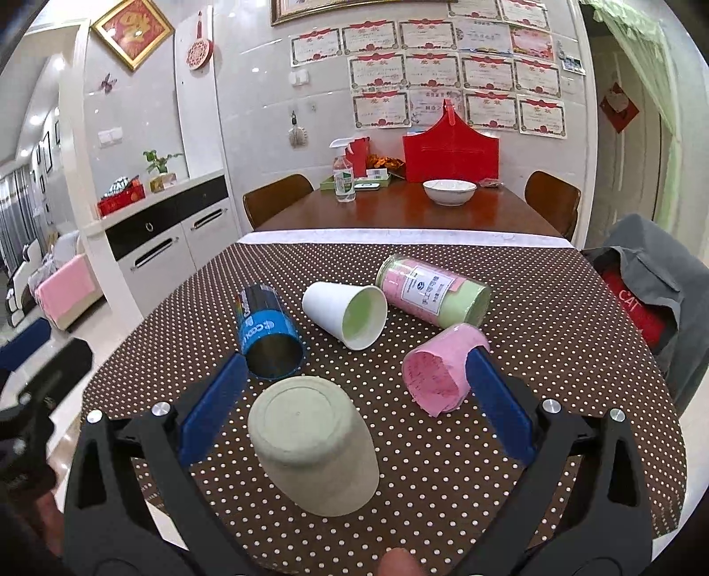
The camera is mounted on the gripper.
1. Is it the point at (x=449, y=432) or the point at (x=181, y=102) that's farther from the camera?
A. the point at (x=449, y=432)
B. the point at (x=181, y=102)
B
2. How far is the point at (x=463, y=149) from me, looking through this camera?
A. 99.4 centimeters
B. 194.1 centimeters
A
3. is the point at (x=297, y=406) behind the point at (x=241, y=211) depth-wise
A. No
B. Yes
A
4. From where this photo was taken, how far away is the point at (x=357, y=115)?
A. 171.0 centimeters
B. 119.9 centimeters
B
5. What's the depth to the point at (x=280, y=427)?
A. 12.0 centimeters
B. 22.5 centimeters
A
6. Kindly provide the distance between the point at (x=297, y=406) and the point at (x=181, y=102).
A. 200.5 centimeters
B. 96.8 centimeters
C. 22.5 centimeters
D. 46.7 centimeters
A
